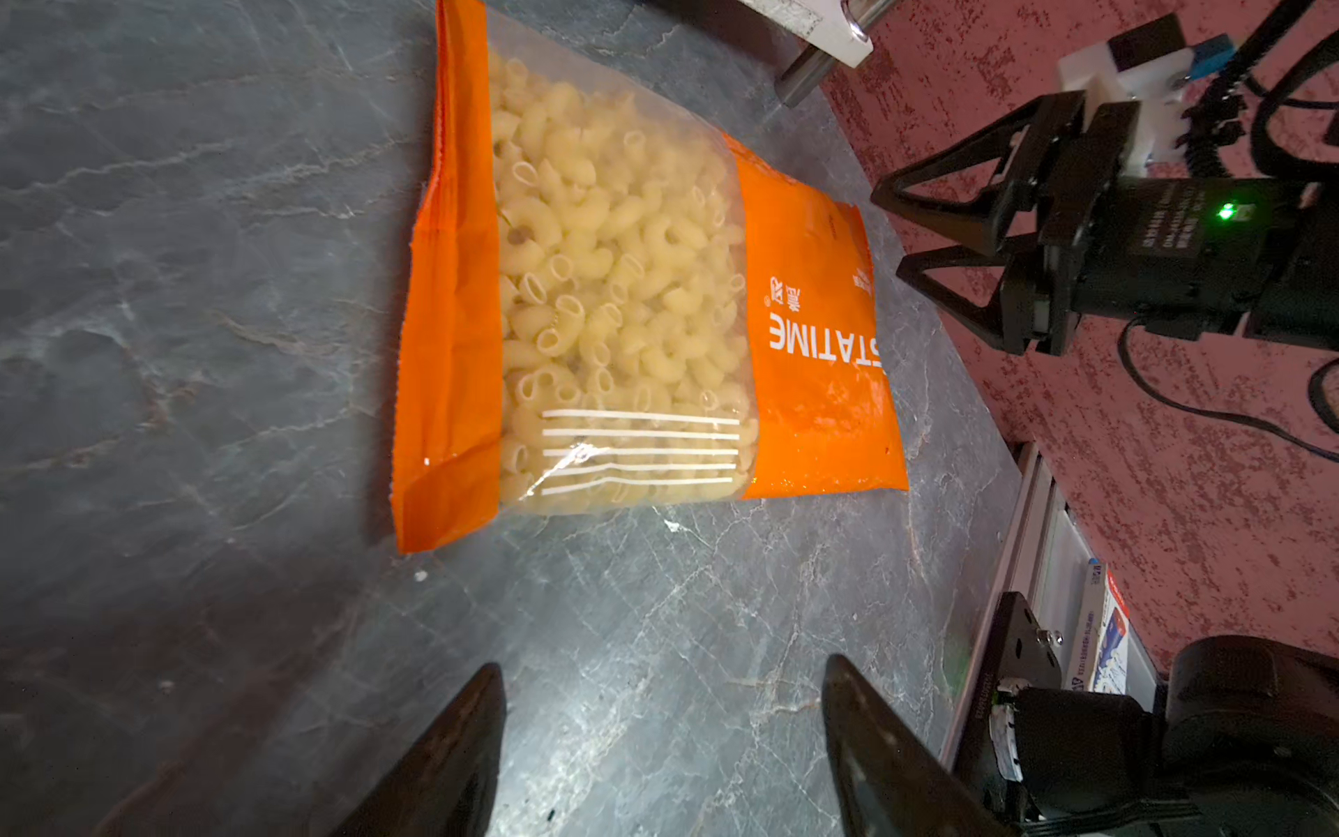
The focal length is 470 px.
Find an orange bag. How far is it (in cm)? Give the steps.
Location: (639, 347)
Opposite edges: (595, 64), (651, 502)
Size in the image = √((651 - 595)² + (502 - 64)²) = 442 px
True size ≈ 16.7 cm
Distance = focal length · true size / size in the image = 470 · 16.7 / 442 = 17.8 cm
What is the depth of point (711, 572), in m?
0.202
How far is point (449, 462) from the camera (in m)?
0.136
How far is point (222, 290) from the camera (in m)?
0.132
